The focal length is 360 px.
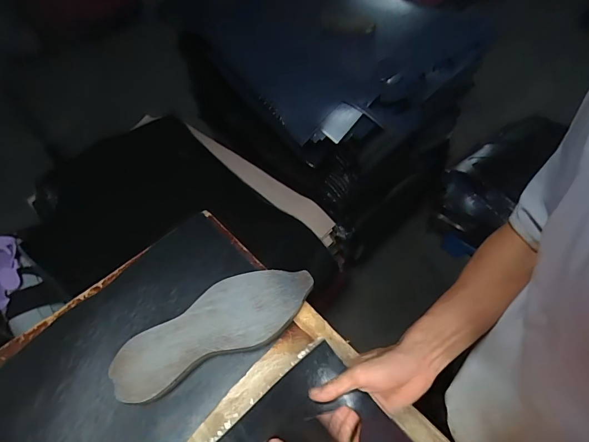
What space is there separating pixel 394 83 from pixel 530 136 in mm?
992

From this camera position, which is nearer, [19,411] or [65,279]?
[19,411]

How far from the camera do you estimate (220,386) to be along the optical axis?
1.698ft

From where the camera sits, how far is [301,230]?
3.531ft

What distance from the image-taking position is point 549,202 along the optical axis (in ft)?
1.215

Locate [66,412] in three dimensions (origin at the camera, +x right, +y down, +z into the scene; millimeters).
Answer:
(-322, 270, 506)

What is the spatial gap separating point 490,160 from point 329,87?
791 mm

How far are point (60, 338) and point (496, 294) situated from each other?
24.95 inches

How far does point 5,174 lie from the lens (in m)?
1.209

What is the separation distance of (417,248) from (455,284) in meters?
1.430

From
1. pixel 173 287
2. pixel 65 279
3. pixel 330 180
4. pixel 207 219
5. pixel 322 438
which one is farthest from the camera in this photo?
pixel 65 279

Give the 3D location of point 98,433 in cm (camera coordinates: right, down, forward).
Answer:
(-26.7, 29.0, 48.8)

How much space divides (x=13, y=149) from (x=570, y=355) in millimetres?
1614

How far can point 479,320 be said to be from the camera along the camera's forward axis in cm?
42.1

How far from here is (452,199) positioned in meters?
1.523

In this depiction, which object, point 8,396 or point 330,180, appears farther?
point 330,180

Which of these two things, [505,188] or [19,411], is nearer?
[19,411]

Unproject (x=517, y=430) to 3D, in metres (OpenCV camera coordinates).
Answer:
(0.230, 0.216, 0.369)

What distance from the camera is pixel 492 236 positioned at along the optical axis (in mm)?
452

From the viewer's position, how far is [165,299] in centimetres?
60.9

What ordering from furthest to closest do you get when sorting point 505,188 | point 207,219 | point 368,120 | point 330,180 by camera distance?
1. point 505,188
2. point 330,180
3. point 368,120
4. point 207,219

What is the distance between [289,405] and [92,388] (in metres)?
0.304

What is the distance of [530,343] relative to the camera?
0.385 m
